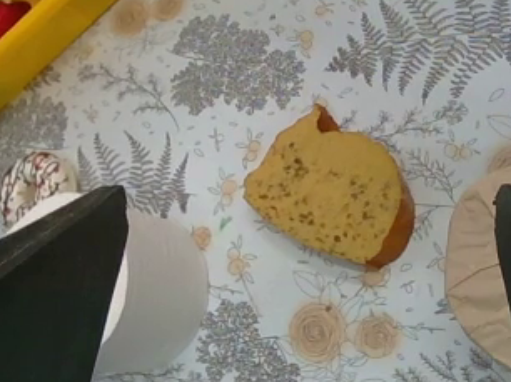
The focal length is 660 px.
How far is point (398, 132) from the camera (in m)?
0.467
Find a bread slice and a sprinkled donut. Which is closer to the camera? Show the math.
Bread slice: at (326, 185), depth ~ 44.6 cm
Sprinkled donut: at (40, 174), depth ~ 53.0 cm
Depths: 44.6 < 53.0
Closer to the camera: bread slice
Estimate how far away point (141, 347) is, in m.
0.420
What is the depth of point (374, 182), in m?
0.435
